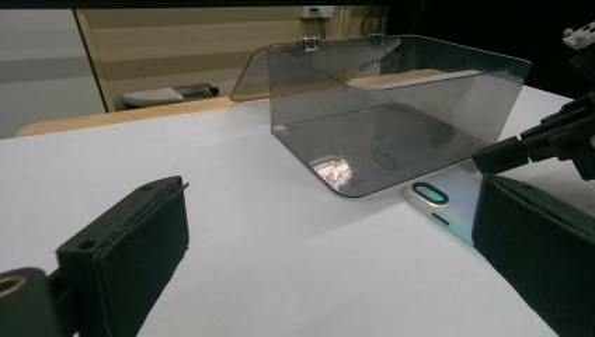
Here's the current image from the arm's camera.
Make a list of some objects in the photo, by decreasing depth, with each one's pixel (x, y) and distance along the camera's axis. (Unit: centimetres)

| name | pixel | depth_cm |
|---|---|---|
| white teal smartphone | [448, 195] | 26.3 |
| transparent grey plastic box | [366, 115] | 21.9 |

